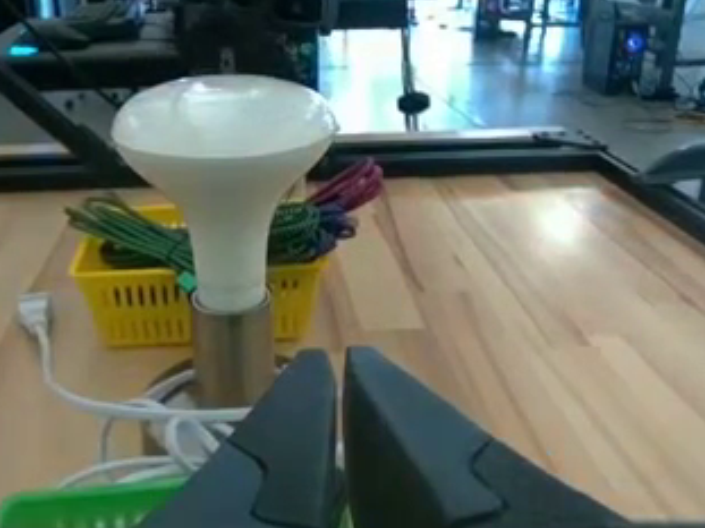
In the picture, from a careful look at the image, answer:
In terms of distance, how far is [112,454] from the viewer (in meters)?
0.354

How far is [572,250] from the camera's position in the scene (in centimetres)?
60.7

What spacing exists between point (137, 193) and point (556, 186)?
414 mm

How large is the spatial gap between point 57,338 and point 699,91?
201.74 inches

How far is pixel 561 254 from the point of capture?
596 millimetres

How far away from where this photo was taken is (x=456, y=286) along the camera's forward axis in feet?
1.772

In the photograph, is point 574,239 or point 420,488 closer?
point 420,488

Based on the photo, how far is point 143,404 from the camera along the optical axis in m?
0.326

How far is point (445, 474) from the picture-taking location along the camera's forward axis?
0.227ft

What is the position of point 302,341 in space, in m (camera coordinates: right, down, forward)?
(-0.032, 0.048, 0.462)

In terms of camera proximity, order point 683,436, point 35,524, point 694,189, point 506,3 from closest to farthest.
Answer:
point 35,524, point 683,436, point 694,189, point 506,3

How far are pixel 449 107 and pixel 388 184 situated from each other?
400.3 cm

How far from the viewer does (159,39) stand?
1.204 metres

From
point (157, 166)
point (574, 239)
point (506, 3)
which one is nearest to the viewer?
point (157, 166)

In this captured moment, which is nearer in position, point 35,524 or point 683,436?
point 35,524

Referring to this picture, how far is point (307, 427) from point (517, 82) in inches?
213.10

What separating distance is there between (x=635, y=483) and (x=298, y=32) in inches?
15.65

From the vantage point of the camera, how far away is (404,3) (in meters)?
1.275

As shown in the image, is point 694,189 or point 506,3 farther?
point 506,3

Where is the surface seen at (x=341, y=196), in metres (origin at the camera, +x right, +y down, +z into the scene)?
(-0.008, -0.042, 0.459)

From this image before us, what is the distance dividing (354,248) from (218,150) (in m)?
0.332

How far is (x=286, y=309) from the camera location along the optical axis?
17.44 inches

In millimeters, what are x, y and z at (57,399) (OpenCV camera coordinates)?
(-163, 75, 393)
